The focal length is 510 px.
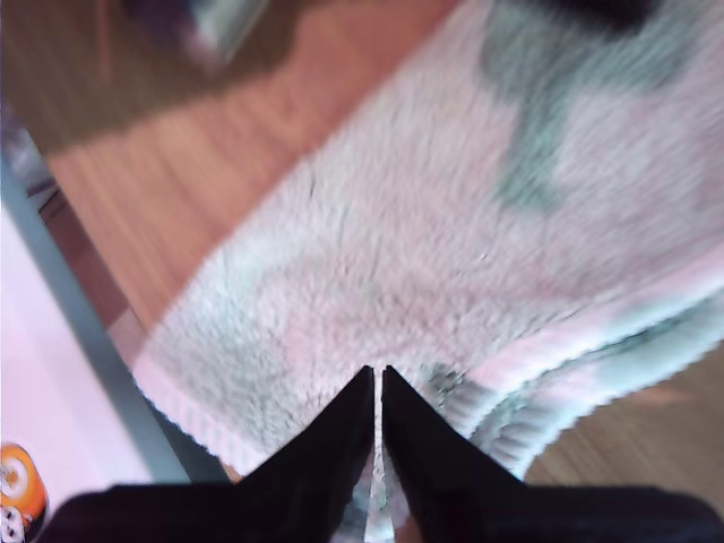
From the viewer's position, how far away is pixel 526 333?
17.2 cm

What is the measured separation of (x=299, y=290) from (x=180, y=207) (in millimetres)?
78

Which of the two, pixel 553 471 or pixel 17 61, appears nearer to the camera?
pixel 553 471

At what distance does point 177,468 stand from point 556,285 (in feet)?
0.593

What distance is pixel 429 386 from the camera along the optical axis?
0.180m

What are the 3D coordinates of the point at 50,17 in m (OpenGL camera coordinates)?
(-0.178, 0.143, -0.284)

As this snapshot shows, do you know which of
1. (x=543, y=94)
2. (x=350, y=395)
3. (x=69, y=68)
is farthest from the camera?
(x=69, y=68)

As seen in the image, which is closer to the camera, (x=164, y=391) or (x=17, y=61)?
(x=164, y=391)

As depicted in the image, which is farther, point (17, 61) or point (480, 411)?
point (17, 61)

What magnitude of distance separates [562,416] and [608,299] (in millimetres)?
40

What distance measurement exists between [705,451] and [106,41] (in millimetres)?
315

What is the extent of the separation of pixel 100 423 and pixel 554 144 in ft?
0.738

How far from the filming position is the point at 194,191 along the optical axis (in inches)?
9.21

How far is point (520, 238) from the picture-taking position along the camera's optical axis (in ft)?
0.581

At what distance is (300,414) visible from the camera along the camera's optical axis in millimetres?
193

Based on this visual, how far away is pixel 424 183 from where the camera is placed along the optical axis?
0.193 meters

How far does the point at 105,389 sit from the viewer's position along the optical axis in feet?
0.782

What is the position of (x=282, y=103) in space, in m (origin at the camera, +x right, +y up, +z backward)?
(-0.038, 0.075, -0.225)

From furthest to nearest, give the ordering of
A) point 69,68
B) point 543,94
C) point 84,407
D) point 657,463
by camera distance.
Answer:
point 69,68
point 84,407
point 543,94
point 657,463

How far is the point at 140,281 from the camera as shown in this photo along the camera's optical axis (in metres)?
0.237

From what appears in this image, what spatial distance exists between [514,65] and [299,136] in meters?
0.091

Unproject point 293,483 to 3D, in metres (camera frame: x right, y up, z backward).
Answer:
(-0.011, -0.031, -0.077)

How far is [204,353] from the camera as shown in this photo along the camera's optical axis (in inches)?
7.92
